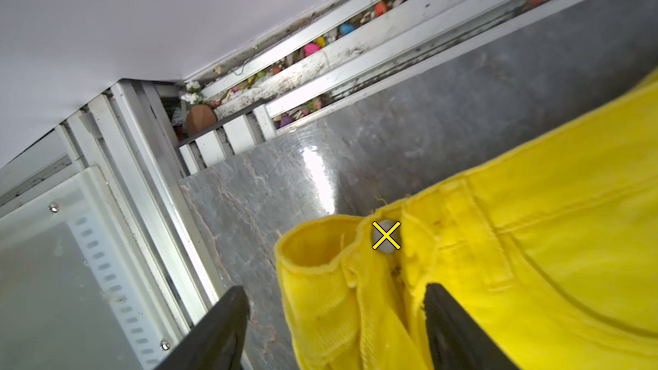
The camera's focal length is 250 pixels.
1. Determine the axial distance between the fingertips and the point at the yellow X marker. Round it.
approx. 4 cm
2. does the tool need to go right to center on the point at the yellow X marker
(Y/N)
Y
